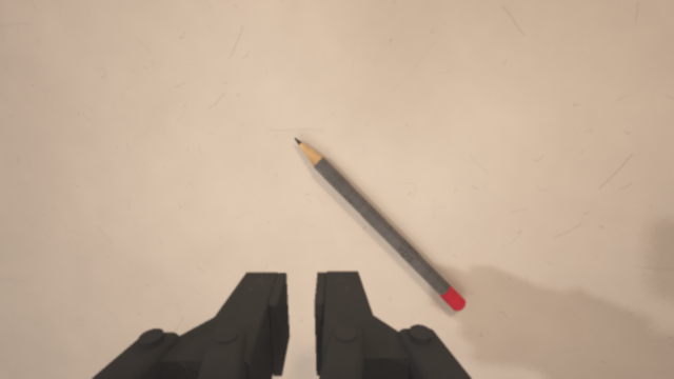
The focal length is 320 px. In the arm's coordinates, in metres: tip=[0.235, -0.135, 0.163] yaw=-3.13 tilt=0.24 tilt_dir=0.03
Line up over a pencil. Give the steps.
Pencil: at (383, 227)
Where the gripper would land: (351, 218)
Gap right in the image ≈ 0.018 m
Gap up in the image ≈ -0.001 m
Image right, in the arm's axes = (cos(yaw), sin(yaw)) = (cos(-3.13), sin(-3.13)) = (-1.000, -0.012)
Image up, in the arm's axes = (-sin(yaw), cos(yaw)) = (0.012, -1.000)
Move = gap right · image right + gap up · image up = 0.018 · (-1.000, -0.012) + (-0.001) · (0.012, -1.000) = (-0.018, 0.001) m
Goal = tip + move = (0.235, -0.135) + (-0.018, 0.001) = (0.217, -0.134) m
Distance to move = √((-0.018)² + 0.001²) = 0.018 m
Lined up already (within 0.02 m)? 0.018 < 0.02, so yes
